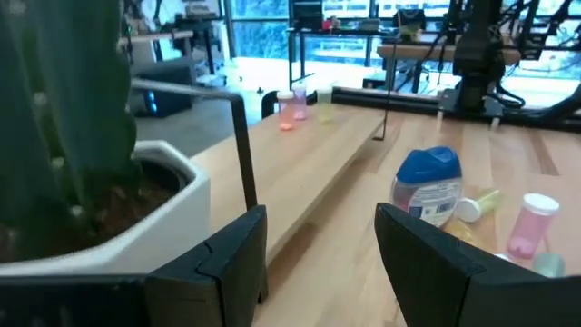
I'm trying to figure out the layout here. Is the pink bottle at (539, 209) on the left or the right of the ribbed cactus at (67, 125) in the photo?
right
Which way must the white pot at (172, 230) move to be centred horizontally in the photo, right or left?
right
Using the pink bottle at (539, 209) as the baseline, is the white pot at (172, 230) closer to the camera or farther from it?
closer
Looking from the ribbed cactus at (67, 125) in the image, is the pink bottle at (539, 209) up or down?
down
Okay, so there's the pink bottle at (539, 209). Is the ribbed cactus at (67, 125) closer to the camera than that, or farther?
closer
To be placed on the ribbed cactus at (67, 125), does the white pot at (172, 230) have to go down or up in the frame?
up
